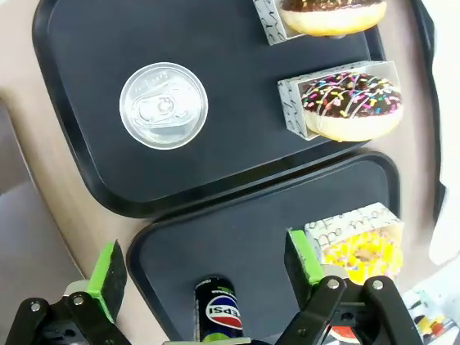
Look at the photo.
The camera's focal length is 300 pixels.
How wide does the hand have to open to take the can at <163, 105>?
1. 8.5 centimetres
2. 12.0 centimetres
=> 1.
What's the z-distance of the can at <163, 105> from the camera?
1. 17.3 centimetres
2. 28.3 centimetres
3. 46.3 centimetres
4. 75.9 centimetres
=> 2.
